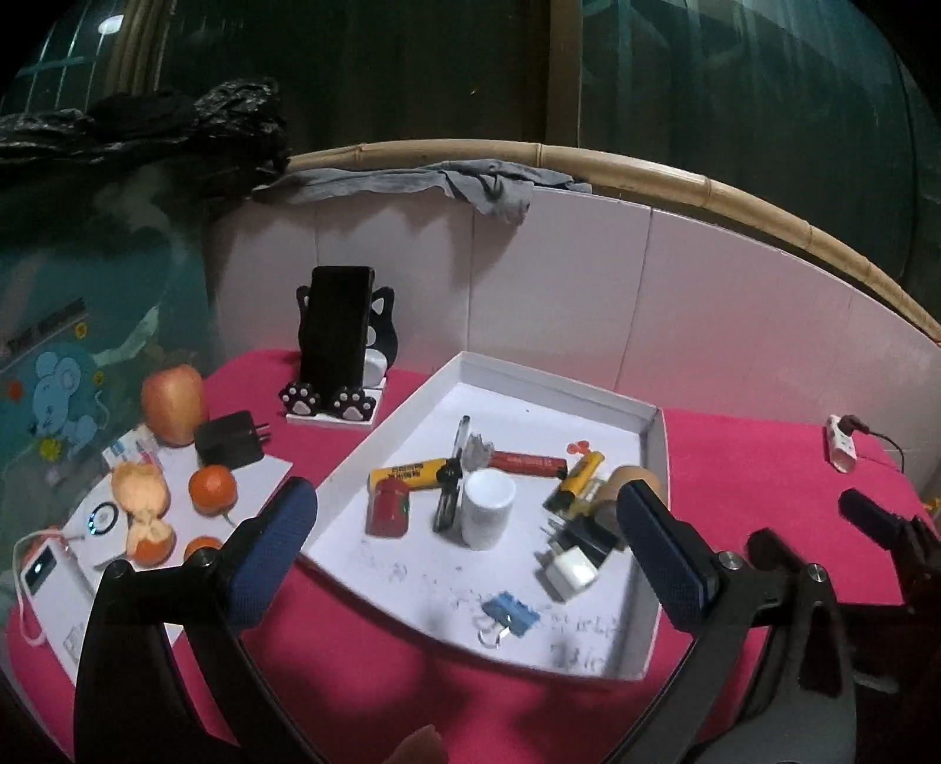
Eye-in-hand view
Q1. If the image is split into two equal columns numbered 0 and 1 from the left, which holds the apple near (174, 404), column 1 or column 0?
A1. column 0

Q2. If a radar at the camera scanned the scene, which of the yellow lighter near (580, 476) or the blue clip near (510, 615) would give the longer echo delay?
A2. the yellow lighter

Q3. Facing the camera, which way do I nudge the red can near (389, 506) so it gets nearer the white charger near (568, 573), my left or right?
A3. left

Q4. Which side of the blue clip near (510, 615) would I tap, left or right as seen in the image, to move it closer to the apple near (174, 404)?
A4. right

